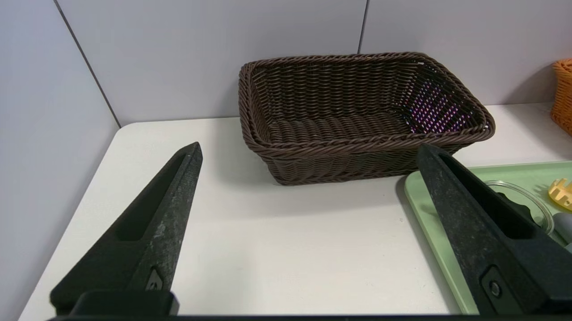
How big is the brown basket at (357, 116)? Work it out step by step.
Real size ≈ 29.9 cm
Edge pixels: (241, 124), (484, 106)
Size in the image = sqrt((484 - 241)^2 + (124 - 106)^2) = 244 px
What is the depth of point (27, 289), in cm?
30.8
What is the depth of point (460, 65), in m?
0.471
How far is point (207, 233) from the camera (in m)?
0.346
